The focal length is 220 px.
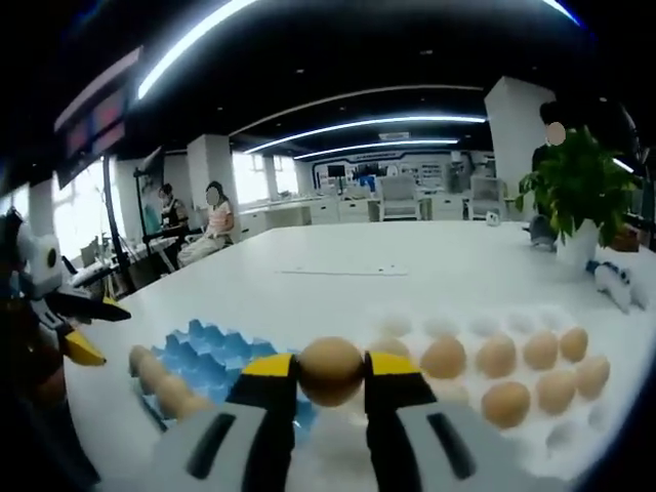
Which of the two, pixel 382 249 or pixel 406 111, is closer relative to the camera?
pixel 382 249

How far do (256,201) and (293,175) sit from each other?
1350 mm

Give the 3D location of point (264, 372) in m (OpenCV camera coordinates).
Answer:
(-0.028, 0.051, 0.079)

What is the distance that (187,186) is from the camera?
4.079 meters

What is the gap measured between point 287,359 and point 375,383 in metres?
0.045

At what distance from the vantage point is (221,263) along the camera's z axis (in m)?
0.649

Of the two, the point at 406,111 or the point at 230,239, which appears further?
the point at 406,111

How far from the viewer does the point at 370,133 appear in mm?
5301

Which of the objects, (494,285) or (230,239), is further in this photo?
(230,239)

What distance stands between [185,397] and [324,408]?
0.384ft

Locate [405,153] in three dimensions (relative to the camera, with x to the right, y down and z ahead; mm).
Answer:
(2157, -2892, 5485)

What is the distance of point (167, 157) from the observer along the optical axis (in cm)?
350.6

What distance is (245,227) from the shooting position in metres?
3.416

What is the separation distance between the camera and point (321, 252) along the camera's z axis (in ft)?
2.090

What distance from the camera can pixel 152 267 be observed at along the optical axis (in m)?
1.448

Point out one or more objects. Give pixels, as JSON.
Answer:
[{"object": "white tray", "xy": [533, 431]}]

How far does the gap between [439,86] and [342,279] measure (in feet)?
13.081

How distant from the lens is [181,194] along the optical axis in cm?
398.0
